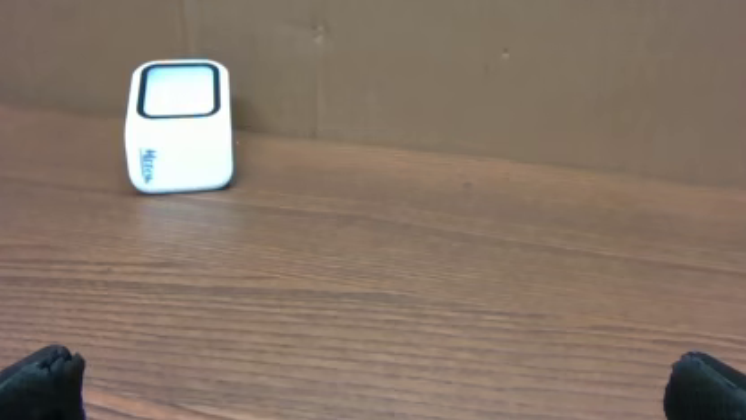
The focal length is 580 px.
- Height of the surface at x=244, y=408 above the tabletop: 0.0 cm
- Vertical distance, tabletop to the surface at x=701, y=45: 14.0 cm
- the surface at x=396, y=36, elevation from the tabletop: 12.1 cm
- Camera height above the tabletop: 25.5 cm
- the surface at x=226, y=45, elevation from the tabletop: 9.5 cm
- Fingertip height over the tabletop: 18.3 cm
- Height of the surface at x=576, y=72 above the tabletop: 10.2 cm
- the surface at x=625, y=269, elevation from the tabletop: 0.0 cm
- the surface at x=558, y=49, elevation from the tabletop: 12.2 cm
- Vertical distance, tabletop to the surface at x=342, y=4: 14.8 cm
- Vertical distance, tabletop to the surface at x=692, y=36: 14.7 cm
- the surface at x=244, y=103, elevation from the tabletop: 3.1 cm
